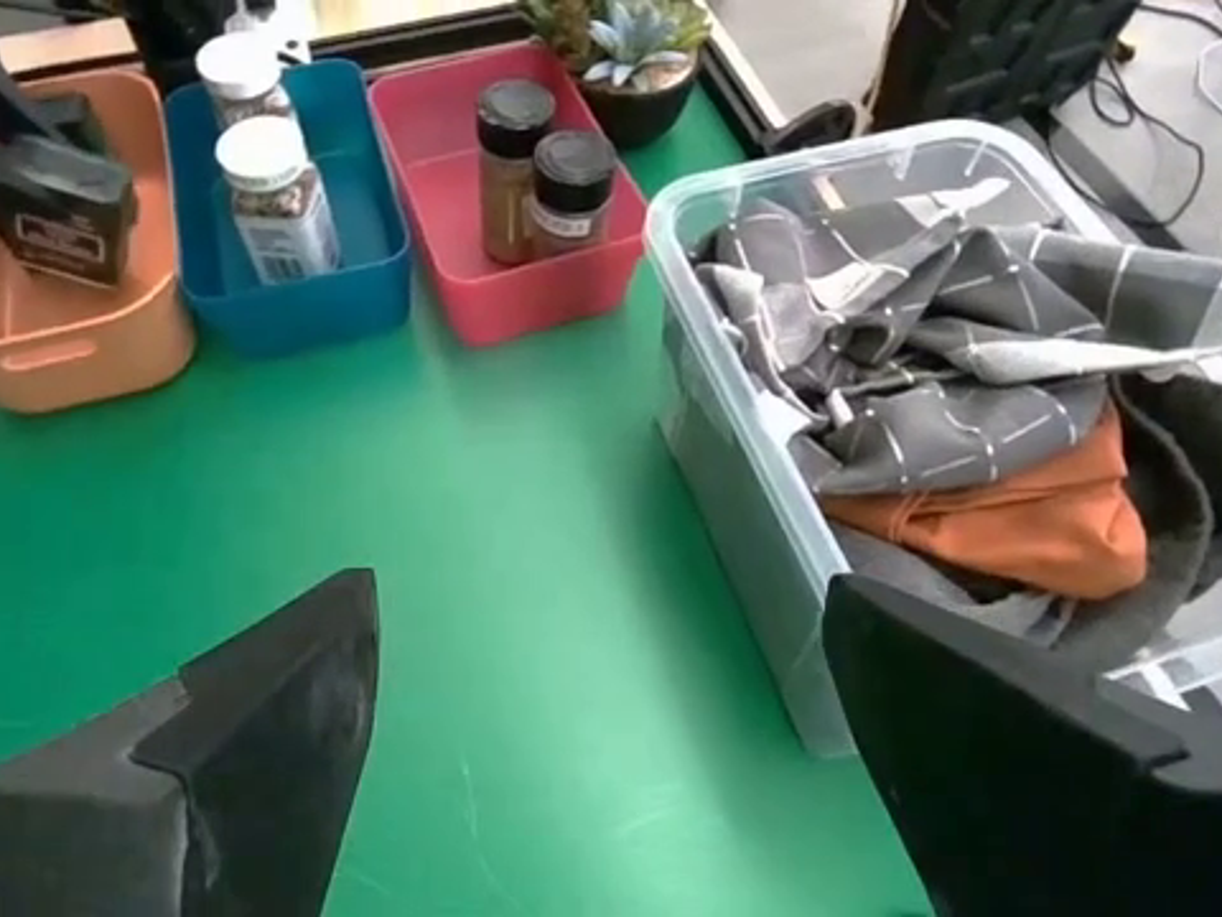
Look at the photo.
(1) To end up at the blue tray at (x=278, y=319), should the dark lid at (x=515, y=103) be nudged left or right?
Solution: Left.
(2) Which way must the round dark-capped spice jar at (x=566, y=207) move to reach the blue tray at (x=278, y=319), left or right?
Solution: Left.
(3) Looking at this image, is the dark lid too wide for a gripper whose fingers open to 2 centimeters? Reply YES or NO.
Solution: YES.
